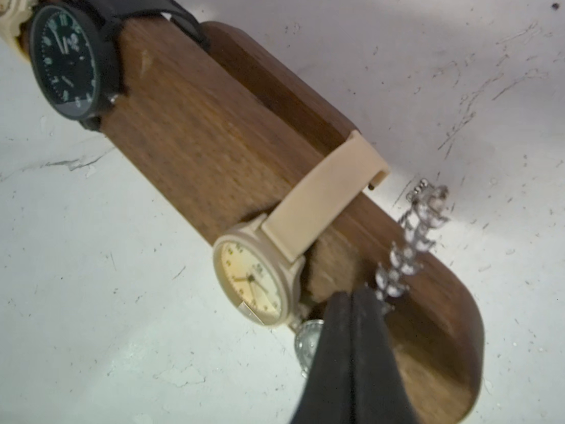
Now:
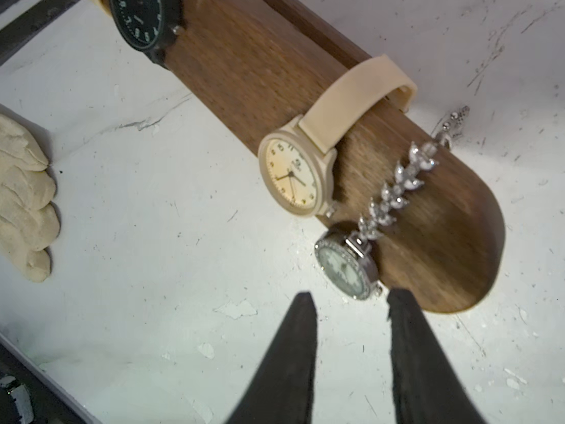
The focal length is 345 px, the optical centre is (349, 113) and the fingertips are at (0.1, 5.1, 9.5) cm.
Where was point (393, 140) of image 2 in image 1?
[369, 247]
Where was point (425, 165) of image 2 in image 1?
[406, 270]
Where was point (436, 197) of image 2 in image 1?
[416, 316]
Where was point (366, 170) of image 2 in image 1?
[338, 276]
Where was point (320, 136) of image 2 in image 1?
[286, 243]
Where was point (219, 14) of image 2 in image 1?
[168, 86]
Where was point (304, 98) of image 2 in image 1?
[267, 192]
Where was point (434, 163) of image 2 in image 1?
[414, 270]
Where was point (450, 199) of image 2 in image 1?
[431, 318]
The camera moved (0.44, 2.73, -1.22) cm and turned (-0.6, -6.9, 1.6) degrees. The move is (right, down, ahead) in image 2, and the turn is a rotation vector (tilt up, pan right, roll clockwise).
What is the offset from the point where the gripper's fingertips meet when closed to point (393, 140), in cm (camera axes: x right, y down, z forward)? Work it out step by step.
In image 1: (369, 247)
Lens distortion: small
Corrected for the turn = (369, 247) rotated by (0.6, 6.9, -1.6) degrees = (415, 244)
Shift in y = 244 - 140 = 104 px
Pixels from centre = 244 - 113 = 131 px
Depth = (focal length · move down - pixels from centre · move ahead) / shift = (345 · 2.73 - 131 · (-1.22)) / 104 = (941.85 - (-159.82)) / 104 = 1101.67 / 104 = 10.6 cm
Right of the camera = (x - centre x) · depth / focal length = (393 - 349) · 10.6 / 345 = 1.4 cm
Down from the camera = (y - centre y) · depth / focal length = (140 - 113) · 10.6 / 345 = 0.8 cm
Offset = (right, down, depth) - fingertips = (1.4, 0.8, 10.6) - (0.1, 5.1, 9.5) = (1.3, -4.3, 1.1) cm
Between the fingers? no
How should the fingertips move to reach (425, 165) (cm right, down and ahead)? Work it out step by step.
In image 1: (406, 270)
Lens distortion: small
Corrected for the turn = (406, 270) rotated by (0.6, 6.9, -1.6) degrees = (454, 268)
Shift in y = 268 - 165 = 103 px
Pixels from centre = 268 - 113 = 155 px
Depth = (focal length · move down - pixels from centre · move ahead) / shift = (345 · 2.73 - 155 · (-1.22)) / 103 = (941.85 - (-189.1)) / 103 = 1130.95 / 103 = 11.0 cm
Right of the camera ≈ 2.4 cm
Down from the camera ≈ 1.5 cm
Offset = (right, down, depth) - fingertips = (2.4, 1.5, 11.0) - (0.1, 5.1, 9.5) = (2.3, -3.6, 1.5) cm
Between the fingers? no
